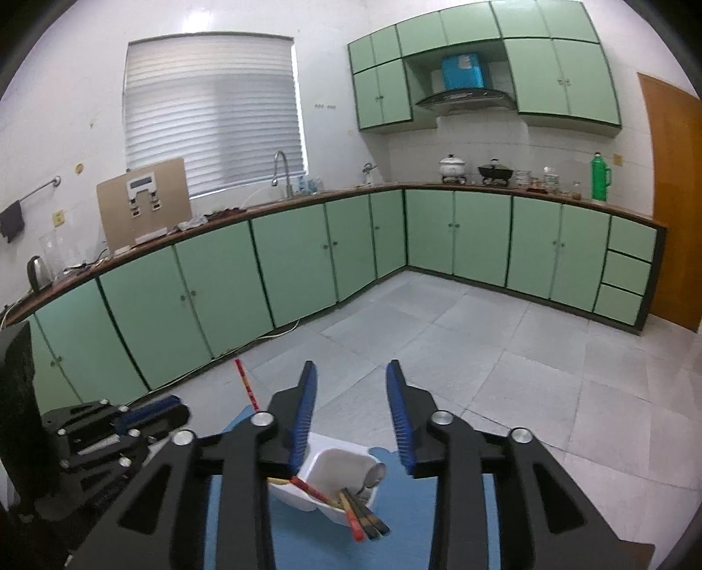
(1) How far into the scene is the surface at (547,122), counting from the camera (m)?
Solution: About 1.269 metres.
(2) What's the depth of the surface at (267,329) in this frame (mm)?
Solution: About 1597 millimetres.
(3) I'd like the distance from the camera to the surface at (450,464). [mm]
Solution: About 61 millimetres.
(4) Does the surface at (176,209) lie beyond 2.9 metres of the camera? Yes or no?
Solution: No.
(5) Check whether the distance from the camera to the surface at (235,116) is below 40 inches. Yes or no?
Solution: No.
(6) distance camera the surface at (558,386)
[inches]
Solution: About 37.7 inches.
